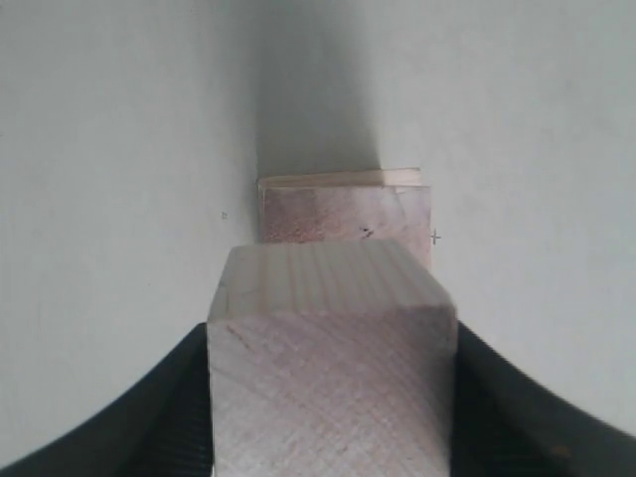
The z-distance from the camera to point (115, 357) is 31.1 centimeters.
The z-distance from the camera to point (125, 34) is 29.6 centimeters.
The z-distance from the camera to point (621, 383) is 34.8 centimeters.
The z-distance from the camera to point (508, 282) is 33.3 centimeters.
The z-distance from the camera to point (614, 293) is 34.2 centimeters.
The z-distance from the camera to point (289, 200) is 17.0 centimeters.
